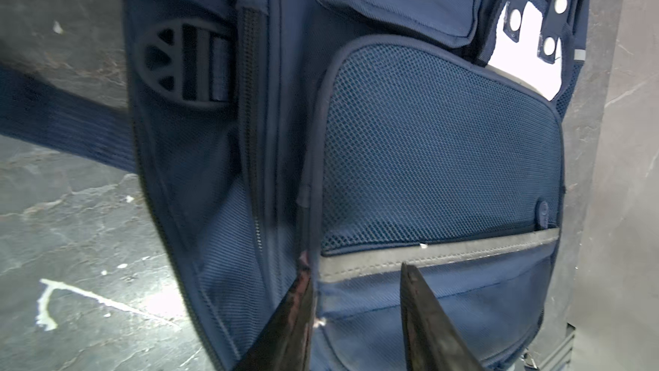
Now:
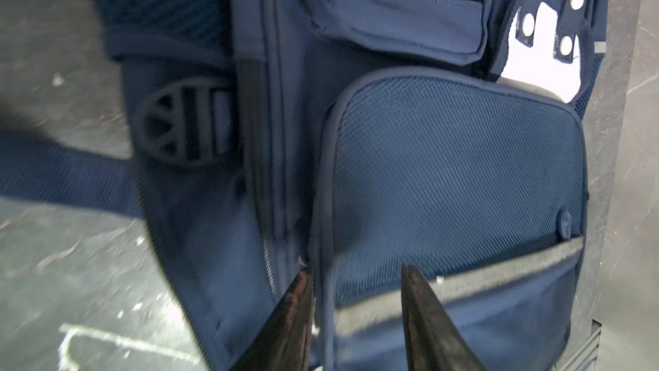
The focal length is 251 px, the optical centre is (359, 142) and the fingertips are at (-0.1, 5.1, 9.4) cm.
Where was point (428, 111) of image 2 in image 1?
[419, 83]
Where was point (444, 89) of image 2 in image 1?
[434, 64]
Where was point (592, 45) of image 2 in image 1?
[573, 51]
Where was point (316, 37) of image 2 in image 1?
[316, 0]
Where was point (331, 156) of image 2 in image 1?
[325, 108]
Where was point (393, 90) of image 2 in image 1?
[387, 55]
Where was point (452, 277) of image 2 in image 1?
[435, 245]
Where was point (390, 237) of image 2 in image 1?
[378, 197]
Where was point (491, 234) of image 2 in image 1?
[473, 212]
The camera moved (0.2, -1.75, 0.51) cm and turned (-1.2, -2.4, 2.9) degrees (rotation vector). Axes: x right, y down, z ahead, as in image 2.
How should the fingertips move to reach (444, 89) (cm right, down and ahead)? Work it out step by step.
Match in image 1: (434, 64)
Lens distortion: small, but non-square pixels can throw off triangulation
Depth ≈ 12.0 cm
Right of the camera = (x − centre x) × depth ÷ focal length = (444 − 359) × 12.0 ÷ 251 = 4.1 cm
Down from the camera = (y − centre y) × depth ÷ focal length = (89 − 142) × 12.0 ÷ 251 = -2.5 cm
Offset = (right, down, depth) − fingertips = (4.1, -2.5, 12.0) − (-0.1, 5.1, 9.4) = (4.2, -7.6, 2.6) cm
Between the fingers? no
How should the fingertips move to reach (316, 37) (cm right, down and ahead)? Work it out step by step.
Match in image 1: (316, 0)
Lens distortion: small, but non-square pixels can throw off triangulation
Depth ≈ 10.5 cm
Right of the camera ≈ -1.8 cm
Down from the camera ≈ -4.1 cm
Offset = (right, down, depth) − fingertips = (-1.8, -4.1, 10.5) − (-0.1, 5.1, 9.4) = (-1.7, -9.2, 1.1) cm
Between the fingers? no
